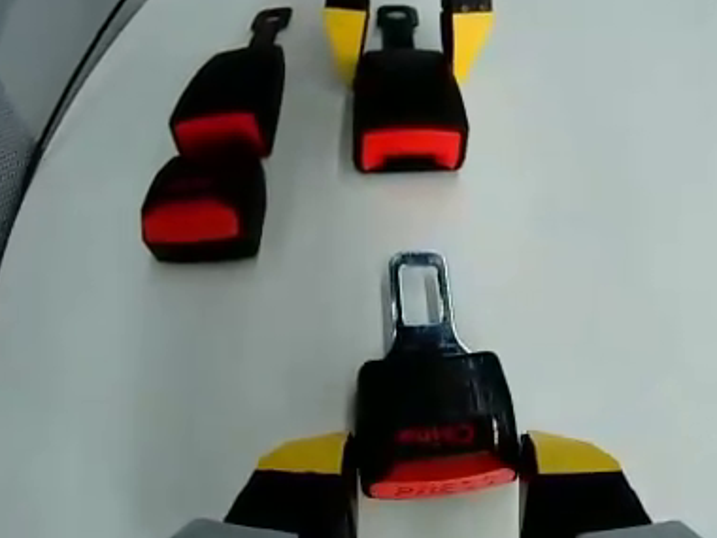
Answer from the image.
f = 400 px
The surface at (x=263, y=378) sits 5.8 inches from the camera.
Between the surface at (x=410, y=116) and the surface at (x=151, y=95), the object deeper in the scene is the surface at (x=151, y=95).
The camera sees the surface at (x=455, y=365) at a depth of 5.0 inches.
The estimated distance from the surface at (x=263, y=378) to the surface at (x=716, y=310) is 8.6 inches.
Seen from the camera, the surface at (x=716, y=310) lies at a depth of 5.6 inches.
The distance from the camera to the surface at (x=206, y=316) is 6.3 inches.
